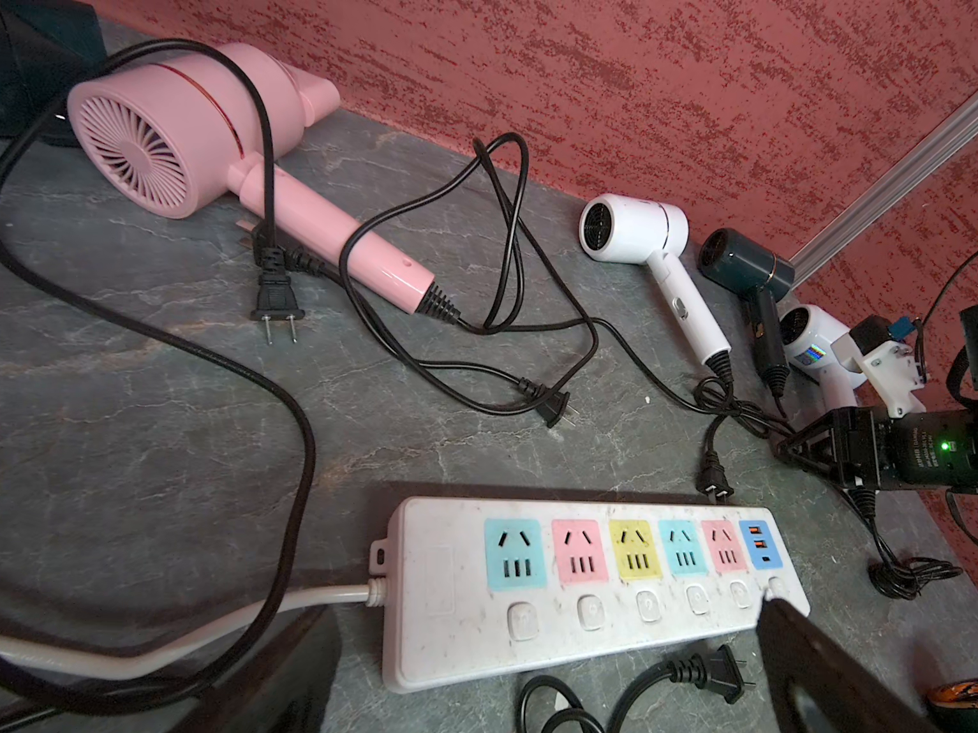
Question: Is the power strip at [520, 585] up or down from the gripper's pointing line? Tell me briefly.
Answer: You'd move down.

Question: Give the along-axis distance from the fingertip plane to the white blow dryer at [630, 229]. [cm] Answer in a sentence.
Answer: For the fingertips to be even with the white blow dryer at [630, 229], the arm must advance 40.7 cm.

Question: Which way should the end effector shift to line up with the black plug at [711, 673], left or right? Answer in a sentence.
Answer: Measured against the claw, the black plug at [711, 673] lies right.

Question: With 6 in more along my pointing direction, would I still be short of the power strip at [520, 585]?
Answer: no

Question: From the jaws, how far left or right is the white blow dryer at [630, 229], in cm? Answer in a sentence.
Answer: The arm's lateral step to align the jaws with the white blow dryer at [630, 229] is 8.8 cm right.

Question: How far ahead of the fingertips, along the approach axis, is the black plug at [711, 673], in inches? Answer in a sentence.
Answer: The approach-axis offset between the TCP and the black plug at [711, 673] is 3.9 in.

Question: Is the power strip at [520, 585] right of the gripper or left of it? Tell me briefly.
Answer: The power strip at [520, 585] lies to the gripper's left.

